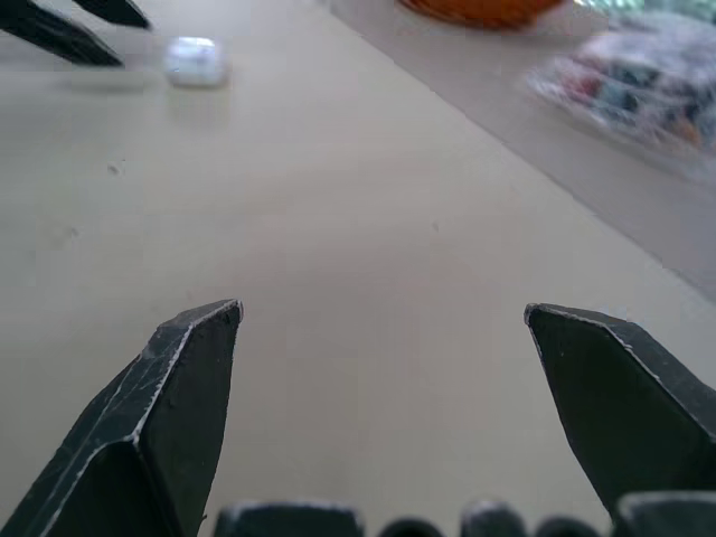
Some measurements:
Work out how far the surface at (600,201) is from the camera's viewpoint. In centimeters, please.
roughly 30 centimeters
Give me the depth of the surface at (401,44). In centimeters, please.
roughly 42 centimeters
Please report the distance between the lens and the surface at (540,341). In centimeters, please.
roughly 10 centimeters
